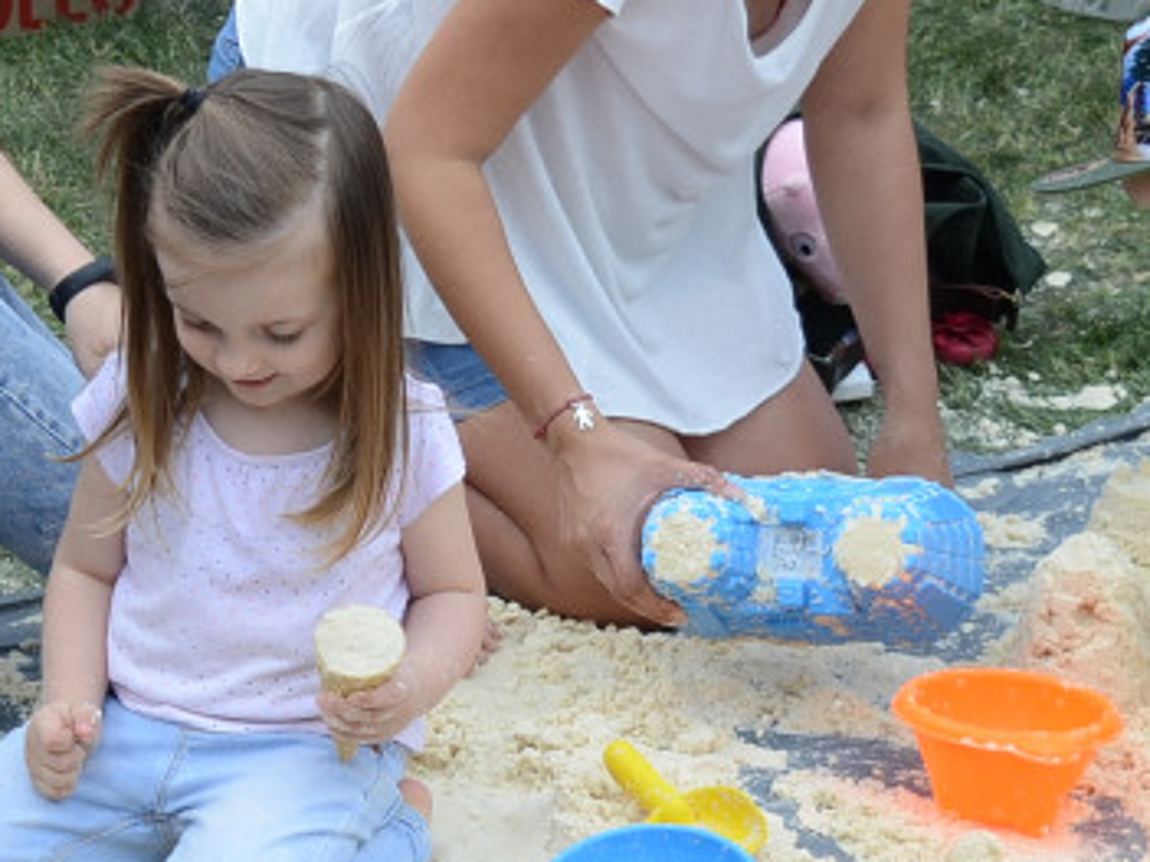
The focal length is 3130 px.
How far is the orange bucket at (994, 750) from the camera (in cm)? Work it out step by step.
Endpoints: (894, 715), (1121, 715)
Actual size ≈ 20.8 cm
Apparent size = 1121 - 894 = 227 px
Distance = focal length * actual size / apparent size = 3130 * 20.8 / 227 = 286.8 cm
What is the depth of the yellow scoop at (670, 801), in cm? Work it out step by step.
Endpoints: (603, 763), (768, 834)
Actual size ≈ 16.3 cm
Apparent size = sqrt((768 - 603)^2 + (834 - 763)^2) = 180 px
Distance = focal length * actual size / apparent size = 3130 * 16.3 / 180 = 283.4 cm
